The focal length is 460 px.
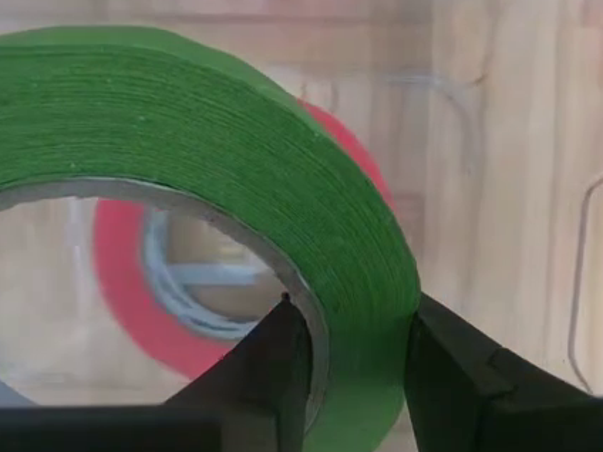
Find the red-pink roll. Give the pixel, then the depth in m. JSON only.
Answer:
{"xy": [123, 257], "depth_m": 0.183}

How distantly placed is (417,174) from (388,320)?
0.130 meters

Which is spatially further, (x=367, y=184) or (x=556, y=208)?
(x=556, y=208)

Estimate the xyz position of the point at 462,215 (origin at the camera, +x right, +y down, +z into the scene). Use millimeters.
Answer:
(74, -5, 208)

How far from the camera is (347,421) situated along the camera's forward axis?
0.322ft

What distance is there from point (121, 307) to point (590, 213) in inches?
8.28

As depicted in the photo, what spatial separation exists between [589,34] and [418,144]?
0.288 ft

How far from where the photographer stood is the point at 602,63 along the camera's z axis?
20.0 cm

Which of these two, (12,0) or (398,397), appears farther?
(12,0)

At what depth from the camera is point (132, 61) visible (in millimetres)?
62

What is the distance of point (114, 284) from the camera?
184mm

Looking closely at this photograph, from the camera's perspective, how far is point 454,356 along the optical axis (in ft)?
0.235

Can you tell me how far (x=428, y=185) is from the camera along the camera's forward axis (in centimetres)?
20.7

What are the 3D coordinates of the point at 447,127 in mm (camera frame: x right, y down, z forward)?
(65, -44, 203)

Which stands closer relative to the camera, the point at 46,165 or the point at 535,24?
the point at 46,165

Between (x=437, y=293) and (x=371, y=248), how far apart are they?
146mm

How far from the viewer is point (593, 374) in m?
0.218

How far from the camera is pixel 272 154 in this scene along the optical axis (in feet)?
0.228
